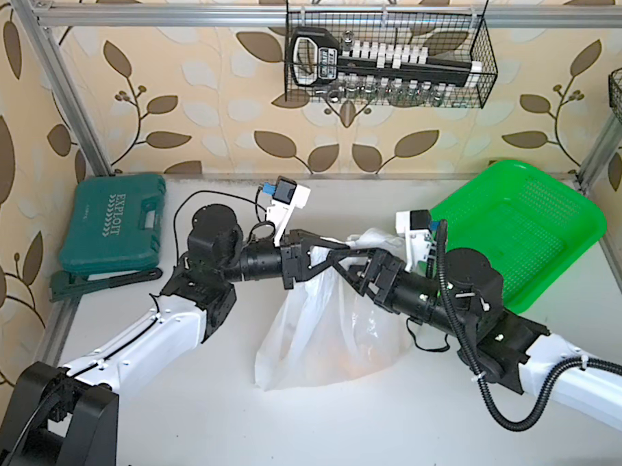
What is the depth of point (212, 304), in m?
0.63
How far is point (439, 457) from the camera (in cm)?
83.3
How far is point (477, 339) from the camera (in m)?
0.60
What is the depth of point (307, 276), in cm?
71.2
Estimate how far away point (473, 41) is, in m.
0.97
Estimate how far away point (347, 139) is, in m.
1.19
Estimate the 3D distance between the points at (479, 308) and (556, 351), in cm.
9.4
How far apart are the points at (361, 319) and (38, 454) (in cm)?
50.7
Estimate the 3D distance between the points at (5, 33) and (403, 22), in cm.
71.8
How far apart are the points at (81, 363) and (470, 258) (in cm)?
43.4
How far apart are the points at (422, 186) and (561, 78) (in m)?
0.38
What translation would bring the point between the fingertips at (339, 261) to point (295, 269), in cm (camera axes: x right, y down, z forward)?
-6.2, 0.7, -6.5
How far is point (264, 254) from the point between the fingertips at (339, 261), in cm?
11.7
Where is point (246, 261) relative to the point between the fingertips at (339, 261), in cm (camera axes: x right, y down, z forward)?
-12.9, -0.3, -5.1
